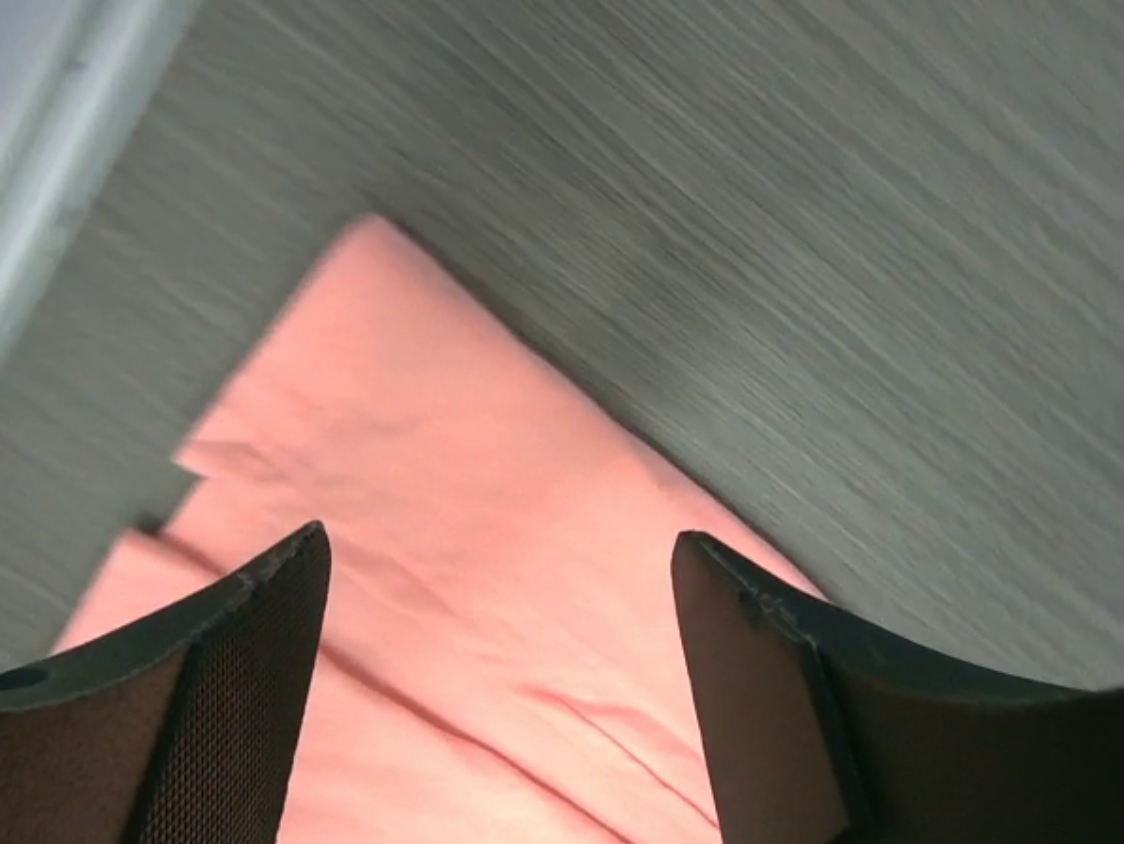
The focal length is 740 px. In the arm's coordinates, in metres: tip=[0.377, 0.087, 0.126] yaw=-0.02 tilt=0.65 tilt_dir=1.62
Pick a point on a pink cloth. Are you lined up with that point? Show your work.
Pink cloth: pixel (503, 746)
Spot straight below the gripper: (526, 435)
Gap right in the image ≈ -0.008 m
Gap up in the image ≈ -0.127 m
Image right, in the arm's axes = (cos(yaw), sin(yaw)) = (cos(-0.02), sin(-0.02)) = (1.000, -0.020)
Image up, in the arm's axes = (-sin(yaw), cos(yaw)) = (0.020, 1.000)
Move = gap right × image right + gap up × image up = -0.008 × (1.000, -0.020) + (-0.127) × (0.020, 1.000) = (-0.011, -0.127) m
Target = tip + move = (0.377, 0.087) + (-0.011, -0.127) = (0.366, -0.040) m
Length of the move = √((-0.011)² + (-0.127)²) = 0.127 m
Lined up (within 0.02 m)? 0.127 ≥ 0.02, so no
